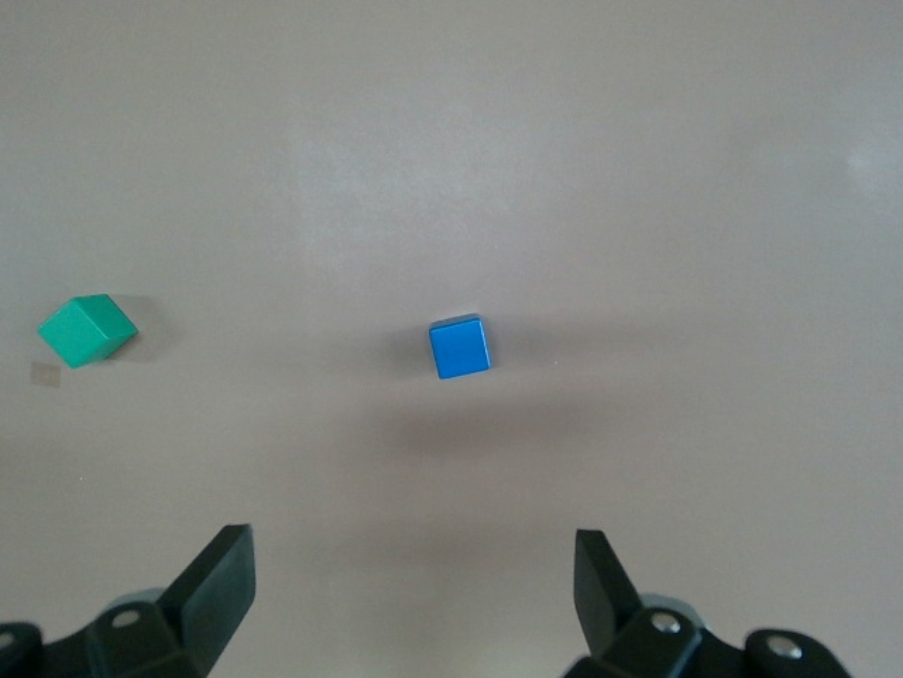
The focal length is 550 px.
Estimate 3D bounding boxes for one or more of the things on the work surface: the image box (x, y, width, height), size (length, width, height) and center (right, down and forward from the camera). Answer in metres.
1. green cube: [38, 295, 99, 74]; [0.058, 0.058, 0.048]; [-0.345, -0.007, 0.529] m

